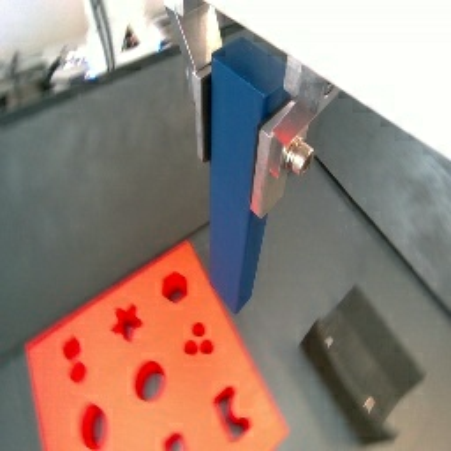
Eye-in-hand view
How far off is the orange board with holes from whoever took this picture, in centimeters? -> 34.0 centimetres
